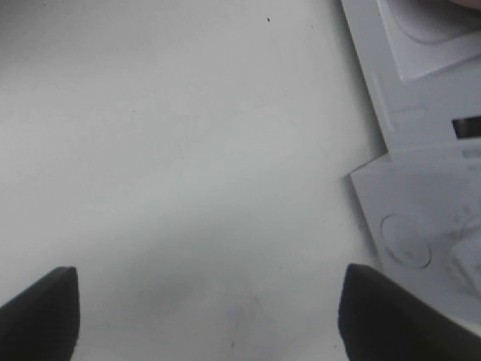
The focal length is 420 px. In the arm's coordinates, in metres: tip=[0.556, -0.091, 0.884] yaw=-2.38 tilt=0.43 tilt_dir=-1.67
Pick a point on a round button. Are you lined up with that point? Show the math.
Round button: pixel (407, 245)
Going straight down, the gripper lands at: (128, 217)
Error right in the image ≈ 0.152 m
Error up in the image ≈ -0.014 m
Image right, in the arm's axes = (cos(yaw), sin(yaw)) = (cos(-2.38), sin(-2.38)) = (-0.724, -0.690)
Image up, in the arm's axes = (-sin(yaw), cos(yaw)) = (0.690, -0.724)
Move = error right * image right + error up * image up = 0.152 * (-0.724, -0.690) + (-0.014) * (0.690, -0.724) = (-0.120, -0.095) m
Goal = tip + move = (0.556, -0.091) + (-0.120, -0.095) = (0.436, -0.186) m
Length of the move = sqrt((-0.120)^2 + (-0.095)^2) = 0.153 m
Lined up (within 0.02 m)? 0.153 >= 0.02, so no
